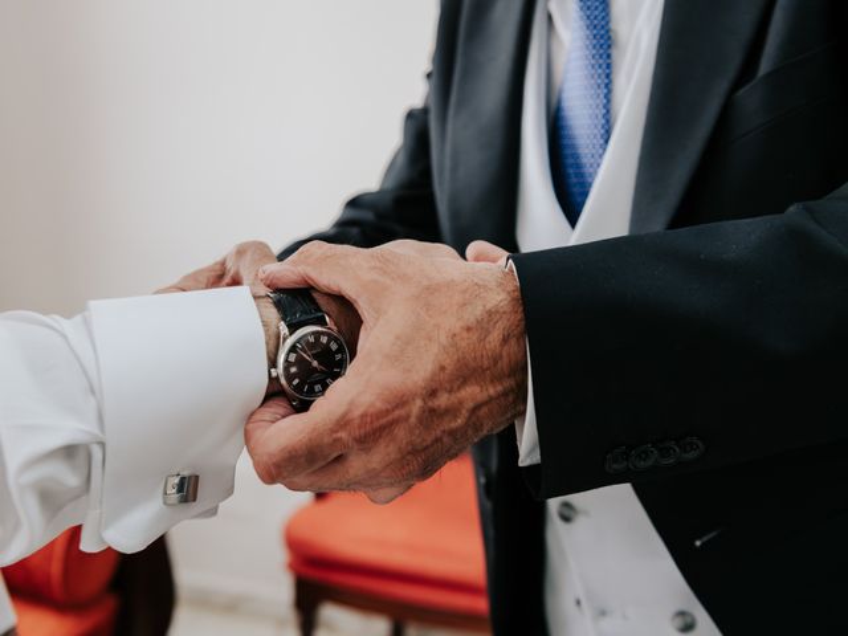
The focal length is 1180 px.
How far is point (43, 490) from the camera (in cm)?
53.9
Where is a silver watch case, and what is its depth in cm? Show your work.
Location: (288, 347)
Edges: (282, 388), (321, 325)
Span in pixels = sqrt((321 - 282)^2 + (388 - 325)^2) = 74 px
Physical span ≈ 3.7 cm
Depth = focal length * physical span / span in pixels = 1180 * 3.7 / 74 = 59.0 cm
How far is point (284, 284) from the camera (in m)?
0.606
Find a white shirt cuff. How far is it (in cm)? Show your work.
Location: (172, 404)
Edges: (135, 550), (202, 293)
Span in pixels = sqrt((202 - 135)^2 + (550 - 293)^2) = 266 px
Physical span ≈ 12.6 cm
Depth = focal length * physical span / span in pixels = 1180 * 12.6 / 266 = 55.9 cm
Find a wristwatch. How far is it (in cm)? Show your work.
Location: (306, 347)
Edges: (297, 289), (314, 400)
Span in pixels = sqrt((314 - 297)^2 + (400 - 289)^2) = 112 px
Physical span ≈ 5.5 cm
Depth = focal length * physical span / span in pixels = 1180 * 5.5 / 112 = 57.9 cm
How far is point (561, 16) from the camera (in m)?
0.755
